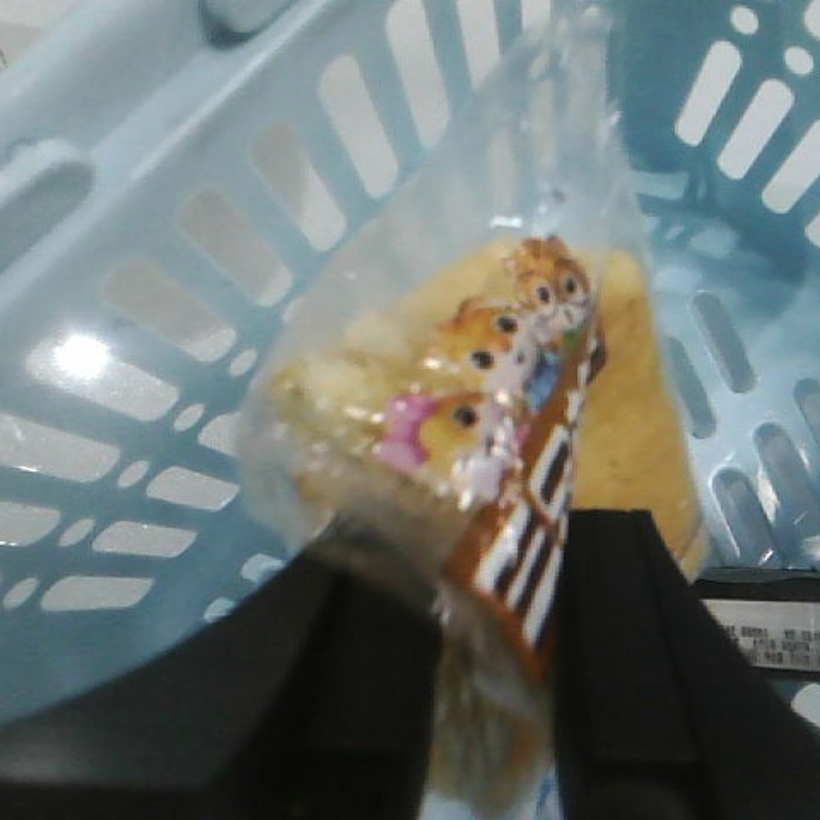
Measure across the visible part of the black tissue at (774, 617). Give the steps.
Physical span ≈ 3.1 cm
Opposite edges: (771, 669), (777, 569)
Span in the image = √((777 - 771)² + (669 - 569)²) = 100 px
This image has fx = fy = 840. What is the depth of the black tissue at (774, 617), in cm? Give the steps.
Distance = focal length × physical span / span in the image = 840 × 3.1 / 100 = 26.0 cm
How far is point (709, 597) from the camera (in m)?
0.257
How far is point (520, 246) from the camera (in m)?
0.111
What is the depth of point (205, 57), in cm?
15.5
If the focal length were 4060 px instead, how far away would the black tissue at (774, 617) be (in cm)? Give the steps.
Distance = focal length × physical span / span in the image = 4060 × 3.1 / 100 = 125.9 cm
